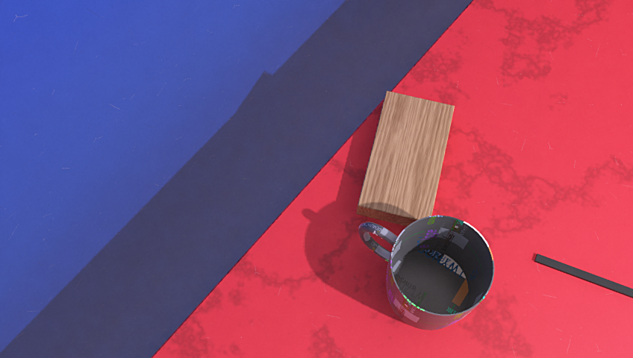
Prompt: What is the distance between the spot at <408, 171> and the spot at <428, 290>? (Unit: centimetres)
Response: 12.4

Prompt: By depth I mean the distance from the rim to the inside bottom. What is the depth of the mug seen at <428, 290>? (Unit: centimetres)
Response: 9.1

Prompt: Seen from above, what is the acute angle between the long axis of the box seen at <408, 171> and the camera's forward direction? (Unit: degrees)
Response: 14

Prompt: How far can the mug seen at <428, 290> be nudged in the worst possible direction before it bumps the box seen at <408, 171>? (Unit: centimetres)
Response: 1.7

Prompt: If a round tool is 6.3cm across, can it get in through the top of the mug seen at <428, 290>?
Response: yes

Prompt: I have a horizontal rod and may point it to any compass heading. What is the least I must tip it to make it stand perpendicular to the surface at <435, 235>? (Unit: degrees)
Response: 3

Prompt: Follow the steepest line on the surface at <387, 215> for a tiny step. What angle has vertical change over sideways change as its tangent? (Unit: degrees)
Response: 89

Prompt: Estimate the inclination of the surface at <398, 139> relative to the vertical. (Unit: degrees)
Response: 90

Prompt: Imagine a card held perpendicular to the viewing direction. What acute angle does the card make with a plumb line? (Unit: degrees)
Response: 68

